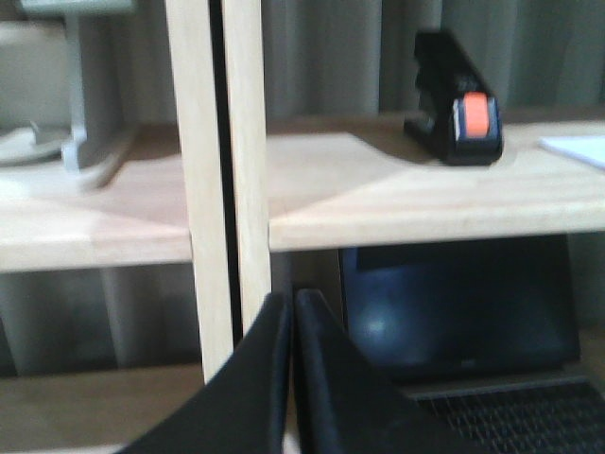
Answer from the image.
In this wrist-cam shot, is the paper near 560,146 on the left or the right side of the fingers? right
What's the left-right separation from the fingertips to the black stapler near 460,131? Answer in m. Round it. right: 0.13
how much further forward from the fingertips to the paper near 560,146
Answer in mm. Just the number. 276
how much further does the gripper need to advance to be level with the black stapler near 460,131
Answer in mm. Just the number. 241
